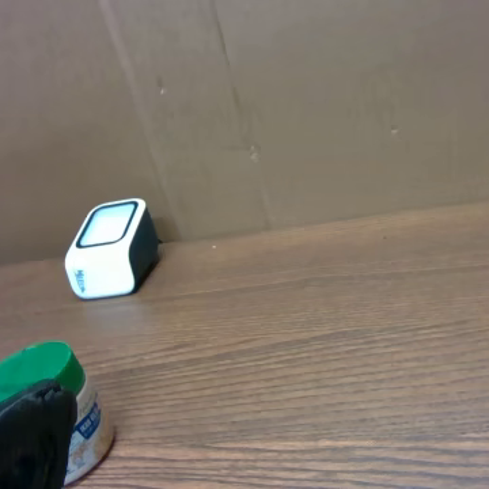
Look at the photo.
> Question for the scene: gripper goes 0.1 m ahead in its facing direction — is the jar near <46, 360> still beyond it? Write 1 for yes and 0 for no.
1
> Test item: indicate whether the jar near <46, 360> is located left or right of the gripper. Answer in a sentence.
Horizontally, the jar near <46, 360> is offset from the gripper to the left.
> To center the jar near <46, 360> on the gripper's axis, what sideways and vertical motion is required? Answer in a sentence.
The in-plane displacement from the gripper axis to the jar near <46, 360> amounts to 0.182 m left and 0.134 m down.
